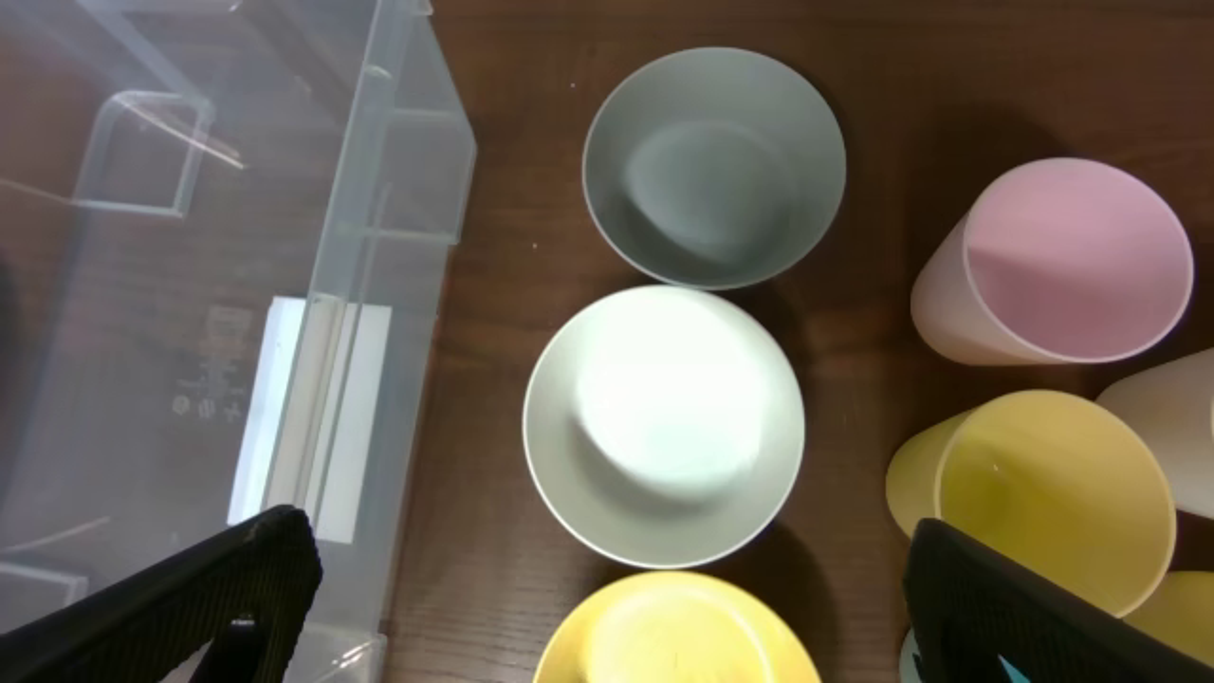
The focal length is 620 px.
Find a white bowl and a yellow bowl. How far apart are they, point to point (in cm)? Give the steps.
White bowl: pixel (664, 414), depth ≈ 30.4 cm
Yellow bowl: pixel (672, 627), depth ≈ 28.6 cm
Offset in the image plane ≈ 9.7 cm
Depth offset = 30.4 − 28.6 = 1.8 cm
Distance = √(offset in the image plane² + depth offset²) = √(9.7² + 1.8²) = 9.9 cm
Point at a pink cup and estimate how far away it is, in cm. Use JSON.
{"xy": [1055, 277], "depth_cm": 27.3}
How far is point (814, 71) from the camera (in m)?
0.332
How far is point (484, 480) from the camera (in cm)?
31.2
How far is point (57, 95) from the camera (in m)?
0.342
